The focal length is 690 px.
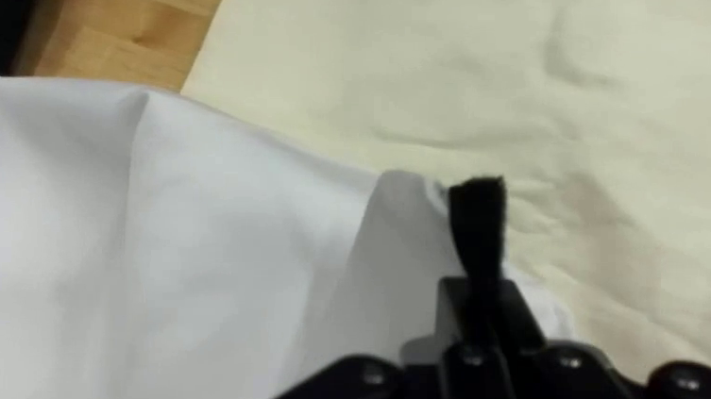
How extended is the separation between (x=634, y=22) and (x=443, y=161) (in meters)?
0.12

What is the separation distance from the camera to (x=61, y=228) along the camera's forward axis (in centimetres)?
29.7

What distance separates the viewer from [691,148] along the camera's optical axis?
1.044 feet

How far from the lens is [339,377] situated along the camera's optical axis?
0.12 m

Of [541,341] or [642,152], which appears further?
[642,152]

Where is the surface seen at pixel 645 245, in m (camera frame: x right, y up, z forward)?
(0.126, -0.020, 0.299)

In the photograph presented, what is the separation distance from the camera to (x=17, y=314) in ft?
0.92

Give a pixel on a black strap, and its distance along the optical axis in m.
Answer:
[479,222], 0.154 m

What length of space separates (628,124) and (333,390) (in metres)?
0.26

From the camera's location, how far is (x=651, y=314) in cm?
28.7

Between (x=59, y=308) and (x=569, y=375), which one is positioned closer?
(x=569, y=375)

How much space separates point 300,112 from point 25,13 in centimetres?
14.0

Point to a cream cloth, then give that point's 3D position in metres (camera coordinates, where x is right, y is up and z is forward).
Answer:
[699,104], at (0.161, 0.044, 0.327)

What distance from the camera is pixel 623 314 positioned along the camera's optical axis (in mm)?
288

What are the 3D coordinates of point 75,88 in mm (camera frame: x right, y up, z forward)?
(-124, 49, 312)

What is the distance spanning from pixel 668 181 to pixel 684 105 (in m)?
0.04

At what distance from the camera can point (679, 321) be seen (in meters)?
0.28

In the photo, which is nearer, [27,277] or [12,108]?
[27,277]

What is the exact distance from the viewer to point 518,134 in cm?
32.2
